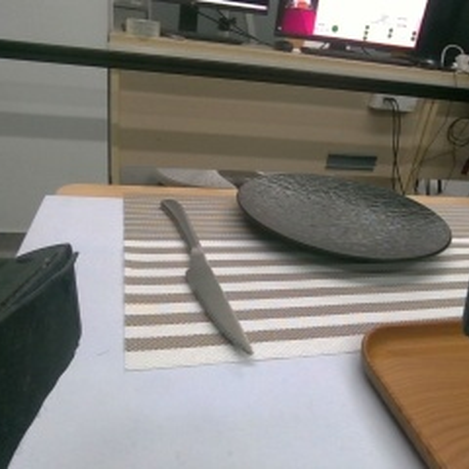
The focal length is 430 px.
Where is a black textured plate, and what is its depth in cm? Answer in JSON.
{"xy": [348, 219], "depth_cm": 43.7}
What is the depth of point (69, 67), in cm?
125.6
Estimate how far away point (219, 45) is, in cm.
132.8
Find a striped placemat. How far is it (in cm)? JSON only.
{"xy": [307, 298], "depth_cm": 30.7}
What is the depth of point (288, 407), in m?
0.215
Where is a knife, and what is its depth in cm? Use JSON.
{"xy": [202, 280], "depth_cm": 30.7}
